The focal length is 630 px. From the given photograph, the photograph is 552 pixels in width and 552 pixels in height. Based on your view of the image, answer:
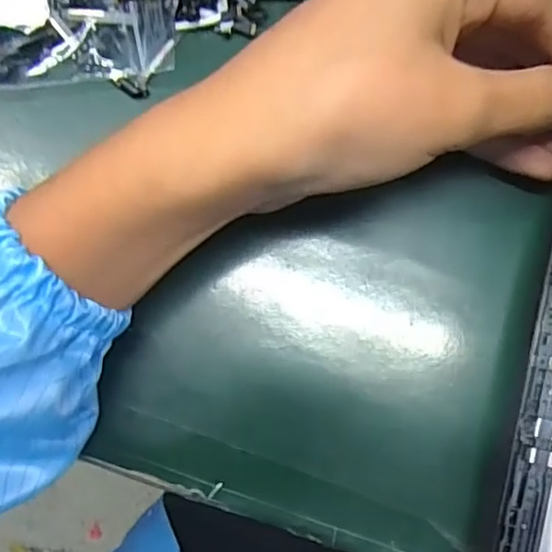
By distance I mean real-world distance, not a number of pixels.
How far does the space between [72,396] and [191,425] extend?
0.051 meters

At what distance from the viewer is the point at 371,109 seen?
18.2cm

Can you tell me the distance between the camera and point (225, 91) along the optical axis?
0.182 meters

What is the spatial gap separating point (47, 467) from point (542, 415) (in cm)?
17.3

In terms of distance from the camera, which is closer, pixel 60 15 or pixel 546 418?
pixel 546 418

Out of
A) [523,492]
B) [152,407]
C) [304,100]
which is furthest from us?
[152,407]

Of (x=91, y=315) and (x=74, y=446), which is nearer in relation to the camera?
(x=91, y=315)

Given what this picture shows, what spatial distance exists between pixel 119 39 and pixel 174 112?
0.083 meters

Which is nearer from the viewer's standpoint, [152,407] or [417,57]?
[417,57]

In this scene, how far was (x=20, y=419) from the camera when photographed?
0.606ft

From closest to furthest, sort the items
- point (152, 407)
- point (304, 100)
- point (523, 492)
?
point (304, 100)
point (523, 492)
point (152, 407)

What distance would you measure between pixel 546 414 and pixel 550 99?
0.335 feet

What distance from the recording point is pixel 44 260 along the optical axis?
0.596 feet

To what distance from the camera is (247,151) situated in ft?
0.590

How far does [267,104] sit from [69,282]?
2.97 inches

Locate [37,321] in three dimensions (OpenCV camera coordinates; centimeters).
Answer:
(-6.7, 1.4, 18.1)

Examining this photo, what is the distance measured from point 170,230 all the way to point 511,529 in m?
0.148

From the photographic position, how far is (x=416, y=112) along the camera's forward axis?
0.186 metres

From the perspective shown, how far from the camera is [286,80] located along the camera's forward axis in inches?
7.03

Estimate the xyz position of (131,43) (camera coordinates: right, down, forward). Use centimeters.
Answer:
(-5.3, -8.4, 24.7)

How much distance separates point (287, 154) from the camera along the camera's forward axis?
0.181m

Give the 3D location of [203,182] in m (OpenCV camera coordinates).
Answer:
(-0.020, -0.025, 0.181)

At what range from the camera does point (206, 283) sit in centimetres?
24.2
